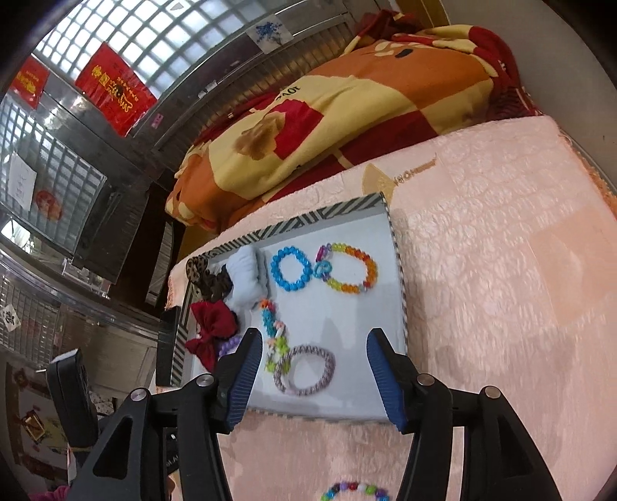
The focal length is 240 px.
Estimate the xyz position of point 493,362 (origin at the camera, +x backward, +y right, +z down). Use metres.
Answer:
(-0.151, 0.158, 0.077)

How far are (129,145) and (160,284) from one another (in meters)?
0.42

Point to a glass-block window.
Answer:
[127, 42]

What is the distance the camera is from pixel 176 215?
376 millimetres

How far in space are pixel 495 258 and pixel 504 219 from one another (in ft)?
0.16

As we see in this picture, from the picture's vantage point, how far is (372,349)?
10.7 centimetres

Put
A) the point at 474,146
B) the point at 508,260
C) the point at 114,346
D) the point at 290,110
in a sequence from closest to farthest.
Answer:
the point at 508,260 < the point at 474,146 < the point at 290,110 < the point at 114,346

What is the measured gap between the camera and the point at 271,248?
33.9 centimetres

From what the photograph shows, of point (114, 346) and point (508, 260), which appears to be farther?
point (114, 346)

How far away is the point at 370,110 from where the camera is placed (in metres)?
0.23

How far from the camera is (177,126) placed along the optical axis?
46.5 cm

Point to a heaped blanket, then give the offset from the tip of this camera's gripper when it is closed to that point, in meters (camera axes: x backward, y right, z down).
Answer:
(347,116), offset (-0.115, 0.044, -0.230)

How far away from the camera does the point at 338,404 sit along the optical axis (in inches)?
8.05

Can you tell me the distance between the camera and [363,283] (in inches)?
9.43

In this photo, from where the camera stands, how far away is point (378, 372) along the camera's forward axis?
0.310 ft

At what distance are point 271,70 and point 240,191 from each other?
0.36m

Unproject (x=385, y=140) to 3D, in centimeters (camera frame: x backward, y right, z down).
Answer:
(-27.2, 9.9, -17.8)

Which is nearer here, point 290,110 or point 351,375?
point 351,375

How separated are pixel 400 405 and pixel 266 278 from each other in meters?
0.26
